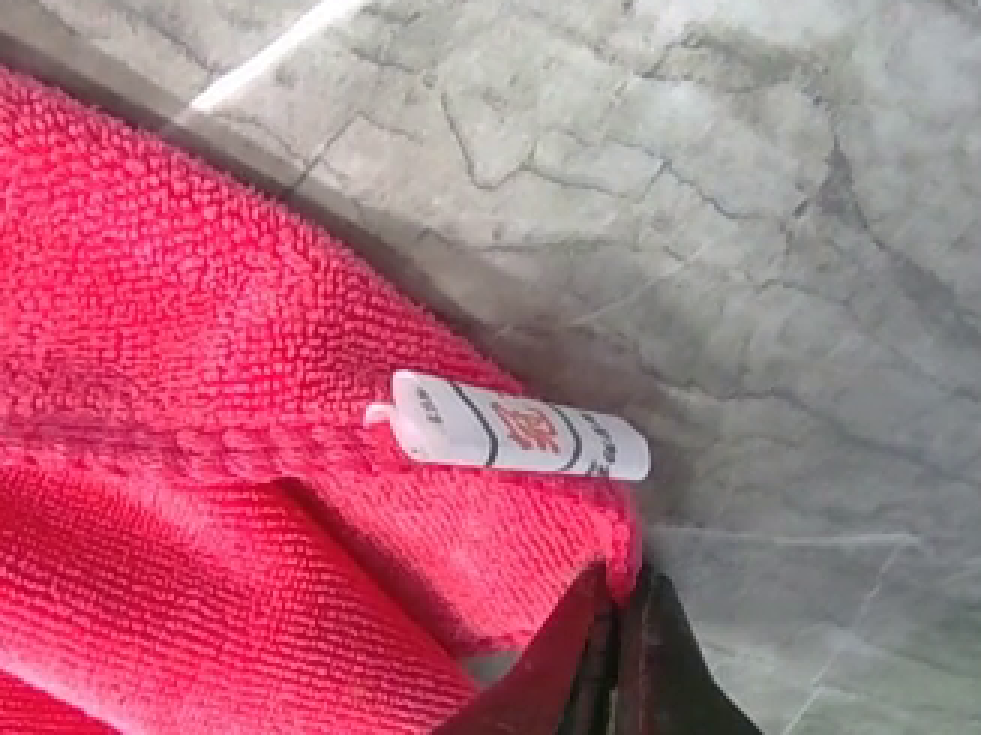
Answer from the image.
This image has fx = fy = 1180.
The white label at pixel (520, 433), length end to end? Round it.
3 cm

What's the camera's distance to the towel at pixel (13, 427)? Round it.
11 cm

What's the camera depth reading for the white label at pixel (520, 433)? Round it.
12 cm

